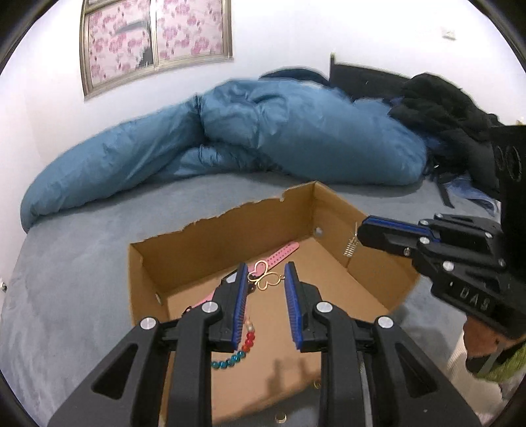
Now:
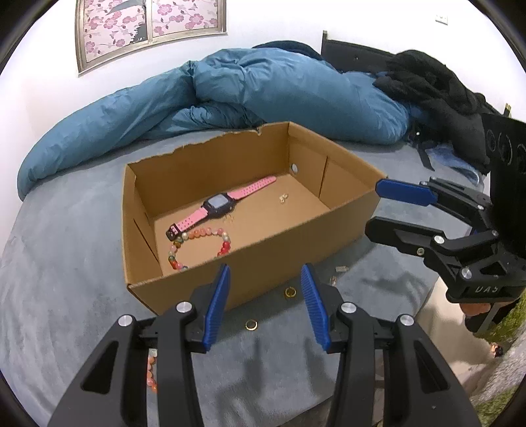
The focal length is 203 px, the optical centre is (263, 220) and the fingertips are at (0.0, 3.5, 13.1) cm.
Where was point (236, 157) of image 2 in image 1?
[255, 227]
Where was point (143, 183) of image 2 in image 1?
[152, 262]
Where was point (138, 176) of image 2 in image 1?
[144, 255]
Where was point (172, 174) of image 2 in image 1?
[184, 251]
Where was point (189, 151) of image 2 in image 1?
[202, 226]
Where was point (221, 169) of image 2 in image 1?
[239, 242]
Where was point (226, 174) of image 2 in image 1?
[245, 246]
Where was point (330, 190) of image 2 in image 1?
[359, 262]
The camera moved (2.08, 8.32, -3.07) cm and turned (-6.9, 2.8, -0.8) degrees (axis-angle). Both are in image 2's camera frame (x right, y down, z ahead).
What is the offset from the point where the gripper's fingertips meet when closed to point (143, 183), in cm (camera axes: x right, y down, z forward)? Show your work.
Match in image 1: (152, 262)
Lens distortion: too large to triangulate
Estimated depth: about 27.4 cm
Right of the camera: about -18.7 cm
Down from the camera: about -5.8 cm
From the fingertips = (right, down, depth) - fingertips = (-18.7, -5.8, 27.4) - (0.0, 3.5, 13.1) = (-18.7, -9.3, 14.3) cm
Between the fingers? no
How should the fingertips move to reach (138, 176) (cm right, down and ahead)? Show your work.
Match in image 1: (144, 255)
Lens distortion: too large to triangulate
Estimated depth: about 26.2 cm
Right of the camera: about -19.1 cm
Down from the camera: about -6.9 cm
From the fingertips = (right, down, depth) - fingertips = (-19.1, -6.9, 26.2) - (0.0, 3.5, 13.1) = (-19.1, -10.4, 13.1) cm
Between the fingers? no
